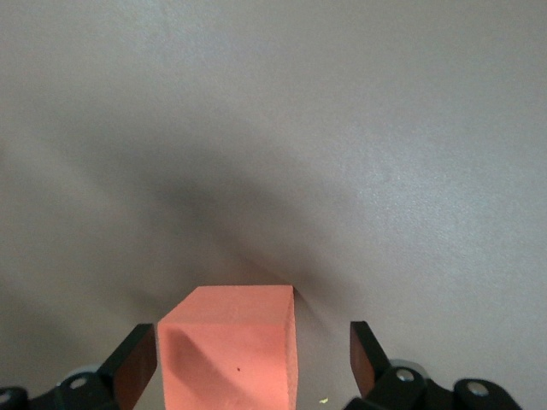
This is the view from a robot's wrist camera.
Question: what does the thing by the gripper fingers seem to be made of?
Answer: it looks like it's made of foam.

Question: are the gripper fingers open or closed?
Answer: open

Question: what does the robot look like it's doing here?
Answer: it looks like the gripper is lining up to grab the block between its fingers.

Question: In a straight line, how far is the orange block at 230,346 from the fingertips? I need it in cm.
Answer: 2.0cm

